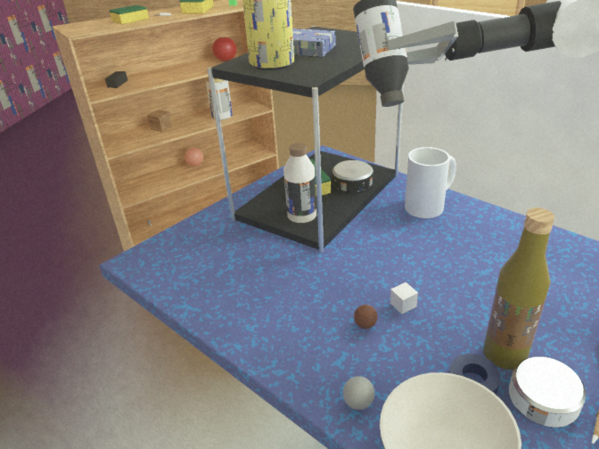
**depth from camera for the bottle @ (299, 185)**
90.9 centimetres

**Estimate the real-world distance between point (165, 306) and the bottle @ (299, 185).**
30.7 centimetres

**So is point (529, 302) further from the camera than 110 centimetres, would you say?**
no

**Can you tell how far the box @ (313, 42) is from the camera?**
85.1 centimetres

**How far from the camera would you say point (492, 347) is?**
66.1 centimetres

